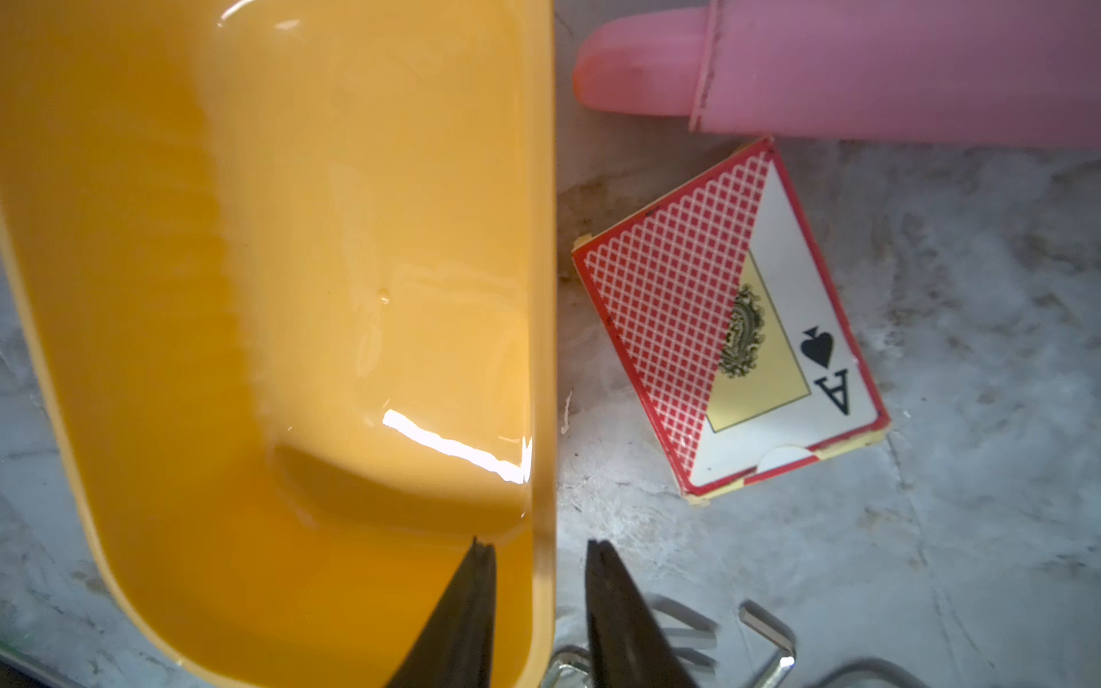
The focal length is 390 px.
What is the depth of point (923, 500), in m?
0.14
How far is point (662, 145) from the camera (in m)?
0.13
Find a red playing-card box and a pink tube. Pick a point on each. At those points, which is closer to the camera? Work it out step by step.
Red playing-card box: pixel (715, 321), depth ≈ 12.3 cm
Pink tube: pixel (893, 66), depth ≈ 9.5 cm
Comparison: 9.5 < 12.3
Closer to the camera: pink tube
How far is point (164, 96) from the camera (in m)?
0.14
